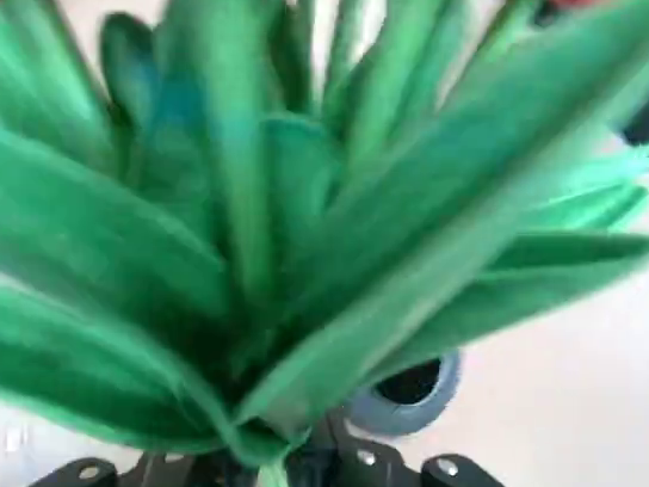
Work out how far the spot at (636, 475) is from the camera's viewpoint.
Close to 0.580 metres.
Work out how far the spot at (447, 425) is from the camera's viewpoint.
Close to 0.493 metres.
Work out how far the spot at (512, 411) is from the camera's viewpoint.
Close to 0.524 metres.
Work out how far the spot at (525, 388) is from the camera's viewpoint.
Close to 0.533 metres.
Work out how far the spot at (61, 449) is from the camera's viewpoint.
Close to 0.365 metres.
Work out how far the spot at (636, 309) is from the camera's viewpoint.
Close to 0.608 metres.
